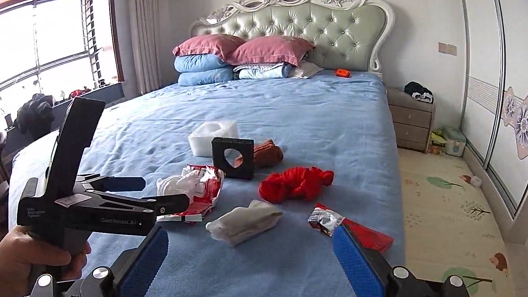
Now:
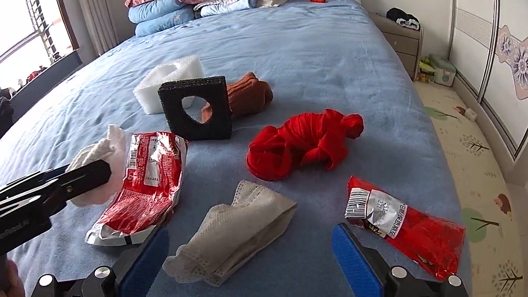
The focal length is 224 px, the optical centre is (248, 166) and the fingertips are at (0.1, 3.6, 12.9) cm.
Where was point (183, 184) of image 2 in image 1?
[219, 197]
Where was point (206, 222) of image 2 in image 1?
[233, 210]
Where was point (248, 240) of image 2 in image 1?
[252, 224]
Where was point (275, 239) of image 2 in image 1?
[268, 229]
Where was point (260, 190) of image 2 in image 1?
[263, 204]
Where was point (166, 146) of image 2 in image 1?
[211, 174]
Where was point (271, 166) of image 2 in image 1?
[272, 193]
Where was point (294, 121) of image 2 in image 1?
[289, 171]
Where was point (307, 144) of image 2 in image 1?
[295, 184]
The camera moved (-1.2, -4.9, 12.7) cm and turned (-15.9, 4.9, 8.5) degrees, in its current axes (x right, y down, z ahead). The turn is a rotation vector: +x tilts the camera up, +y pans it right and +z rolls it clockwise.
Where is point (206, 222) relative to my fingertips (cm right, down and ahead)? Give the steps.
Match in image 1: (233, 210)
Lens distortion: small
With the camera's turn undone = (233, 210) rotated by (15.9, -4.9, -8.5) degrees = (216, 151)
Parallax in y = 151 − 222 = -71 px
Pixels from centre = 151 − 166 = -15 px
Depth = (focal length × move down − pixels from centre × move ahead) ÷ parallax = (224 × (-4.9) − (-15) × 12.7) ÷ (-71) = (-1097.6 − (-190.5)) ÷ (-71) = -907.1 ÷ (-71) = 12.8 cm
Right of the camera = (x − centre x) × depth ÷ focal length = (206 − 248) × 12.8 ÷ 224 = -2.4 cm
Down from the camera = (y − centre y) × depth ÷ focal length = (222 − 166) × 12.8 ÷ 224 = 3.2 cm
From the fingertips = (right, down, depth) − fingertips = (-2.4, 3.2, 12.8) − (0.1, 3.6, 12.9) = (-2.5, -0.4, -0.1) cm
Between the fingers? maybe
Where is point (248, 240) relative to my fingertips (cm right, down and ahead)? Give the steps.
Match in image 1: (252, 224)
Lens distortion: small
With the camera's turn undone = (252, 224) rotated by (15.9, -4.9, -8.5) degrees = (237, 161)
Parallax in y = 161 − 240 = -79 px
Pixels from centre = 161 − 166 = -5 px
Depth = (focal length × move down − pixels from centre × move ahead) ÷ parallax = (224 × (-4.9) − (-5) × 12.7) ÷ (-79) = (-1097.6 − (-63.5)) ÷ (-79) = -1034.1 ÷ (-79) = 13.1 cm
Right of the camera = (x − centre x) × depth ÷ focal length = (248 − 248) × 13.1 ÷ 224 = 0.0 cm
Down from the camera = (y − centre y) × depth ÷ focal length = (240 − 166) × 13.1 ÷ 224 = 4.3 cm
From the fingertips = (right, down, depth) − fingertips = (0.0, 4.3, 13.1) − (0.1, 3.6, 12.9) = (-0.1, 0.7, 0.2) cm
Between the fingers? yes
